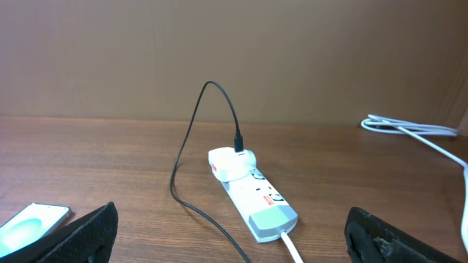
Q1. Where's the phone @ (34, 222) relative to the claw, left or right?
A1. Relative to the gripper, the phone @ (34, 222) is on the left.

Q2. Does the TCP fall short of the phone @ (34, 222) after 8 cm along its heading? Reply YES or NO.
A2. YES

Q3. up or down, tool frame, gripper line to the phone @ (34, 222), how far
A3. Aligning the fingers with the phone @ (34, 222), as seen in the wrist camera, takes a vertical move of 17.1 cm down.

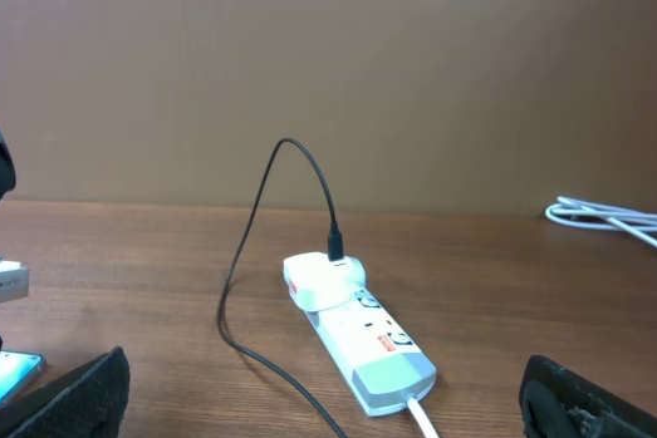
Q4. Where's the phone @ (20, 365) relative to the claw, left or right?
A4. Relative to the gripper, the phone @ (20, 365) is on the left.

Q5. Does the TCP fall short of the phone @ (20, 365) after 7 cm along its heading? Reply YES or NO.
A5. YES

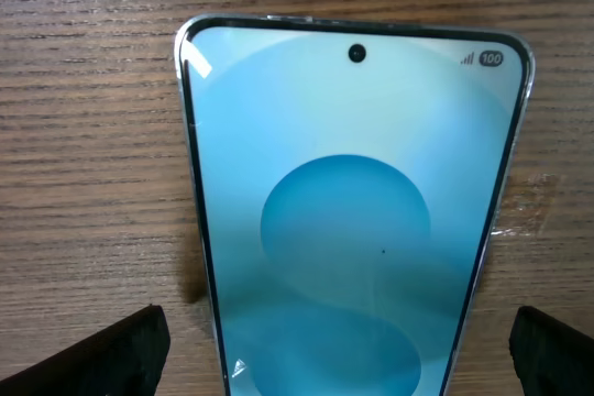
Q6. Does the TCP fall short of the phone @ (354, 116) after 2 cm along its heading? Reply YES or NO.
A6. NO

